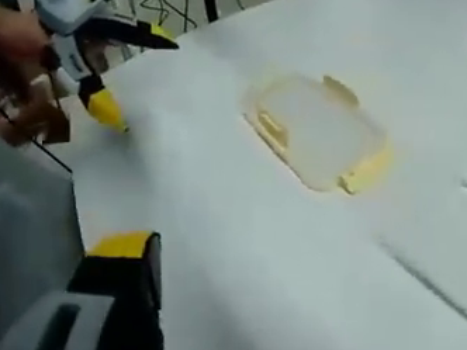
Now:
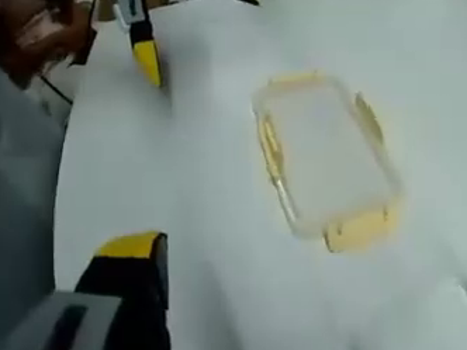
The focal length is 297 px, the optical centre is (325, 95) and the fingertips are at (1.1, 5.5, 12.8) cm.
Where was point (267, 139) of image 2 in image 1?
[267, 126]
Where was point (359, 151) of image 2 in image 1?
[342, 116]
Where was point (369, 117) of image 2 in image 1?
[341, 90]
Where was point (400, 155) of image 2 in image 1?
[378, 112]
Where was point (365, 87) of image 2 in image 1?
[329, 71]
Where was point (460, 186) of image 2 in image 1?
[435, 120]
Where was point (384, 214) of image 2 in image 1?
[381, 154]
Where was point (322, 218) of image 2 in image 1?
[332, 173]
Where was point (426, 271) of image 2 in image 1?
[434, 187]
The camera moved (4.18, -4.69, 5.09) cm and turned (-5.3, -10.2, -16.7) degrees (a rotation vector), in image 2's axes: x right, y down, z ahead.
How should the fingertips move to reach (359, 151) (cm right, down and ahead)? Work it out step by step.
Same point in image 1: (342, 116)
Lens distortion: small
Without the rotation = (342, 116) rotated by (5.3, 10.2, 16.7) degrees = (392, 101)
Parallax in y = 101 − 151 = -50 px
Pixels from centre = 101 − 95 = 6 px
Depth = (focal length × move down − pixels from centre × move ahead) / parallax = (297 × (-4.69) − 6 × 5.09) / (-50) = (-1392.93 − 30.54) / (-50) = -1423.47 / (-50) = 28.5 cm
Right of the camera = (x − centre x) × depth / focal length = (359 − 325) × 28.5 / 297 = 3.3 cm
Down from the camera = (y − centre y) × depth / focal length = (151 − 95) × 28.5 / 297 = 5.4 cm
From the fingertips = (right, down, depth) − fingertips = (3.3, 5.4, 28.5) − (1.1, 5.5, 12.8) = (2.2, -0.1, 15.7) cm
Is that point where the fingertips would close? no
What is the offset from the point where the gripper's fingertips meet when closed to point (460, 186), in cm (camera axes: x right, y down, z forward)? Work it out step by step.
Same point in image 1: (435, 120)
Lens distortion: too large to triangulate
Depth by eye ≈ 26.3 cm
Right of the camera ≈ 13.5 cm
Down from the camera ≈ 9.0 cm
From the fingertips = (right, down, depth) − fingertips = (13.5, 9.0, 26.3) − (1.1, 5.5, 12.8) = (12.4, 3.5, 13.5) cm
Is that point where the fingertips would close? no
